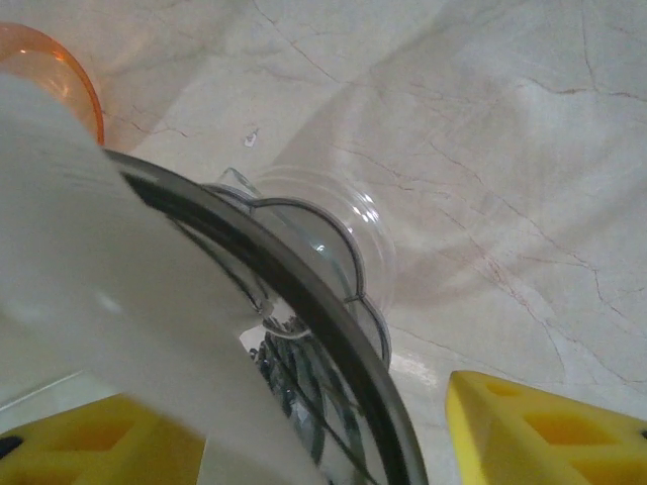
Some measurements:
Prompt: Along the viewing direction, how far away is the surface at (299, 94) (cm)?
Response: 20.7 cm.

Prompt: Range to the surface at (274, 265) (cm)?
Response: 4.9 cm.

Prompt: Let me check the distance from the surface at (503, 36) to the surface at (274, 265). Measure in cm.
Response: 19.6 cm.

Prompt: Say the depth of the surface at (545, 27). Measure in cm.
Response: 18.4 cm.

Prompt: How much distance separates the camera from the surface at (503, 36) (cm)?
Response: 18.8 cm.

Prompt: Which has the larger distance to the camera, the surface at (469, 412) or the surface at (467, 315)?
Response: The surface at (467, 315).

Prompt: What's the depth to the surface at (476, 341) (cm)?
Response: 21.5 cm.

